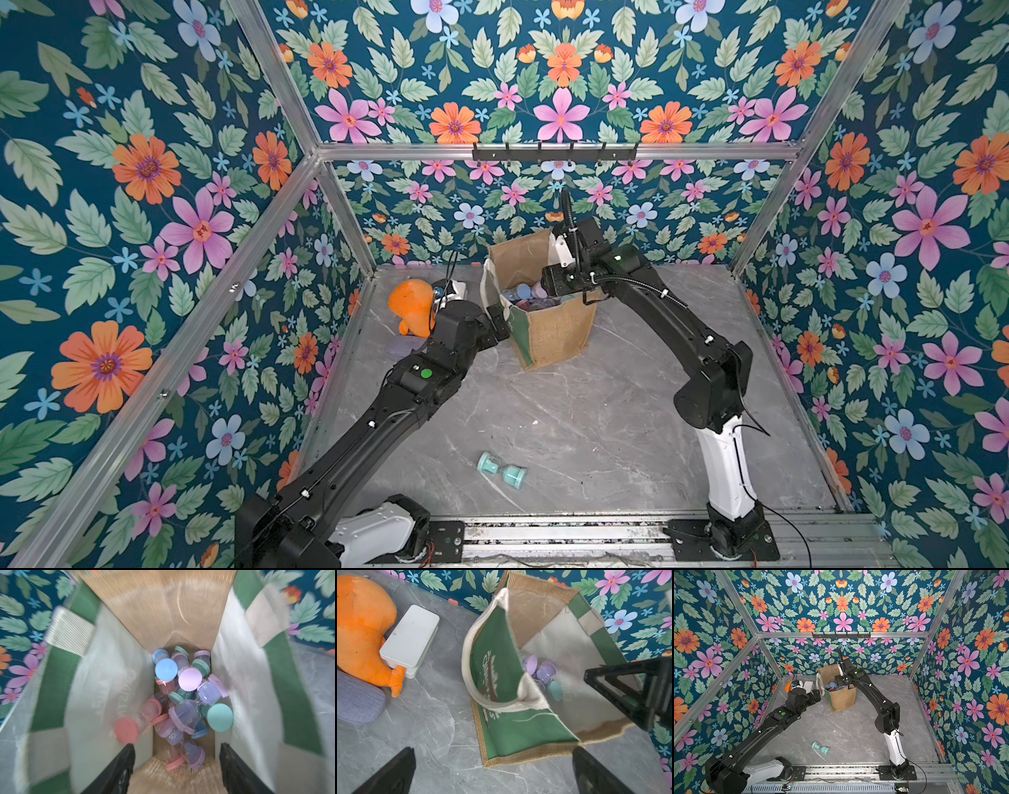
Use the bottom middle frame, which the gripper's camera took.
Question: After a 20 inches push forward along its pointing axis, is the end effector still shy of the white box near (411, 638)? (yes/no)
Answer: no

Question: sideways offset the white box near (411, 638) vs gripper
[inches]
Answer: left 6.8

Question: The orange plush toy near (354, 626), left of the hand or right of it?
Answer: left

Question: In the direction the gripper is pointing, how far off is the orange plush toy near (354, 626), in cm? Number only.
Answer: 21.2

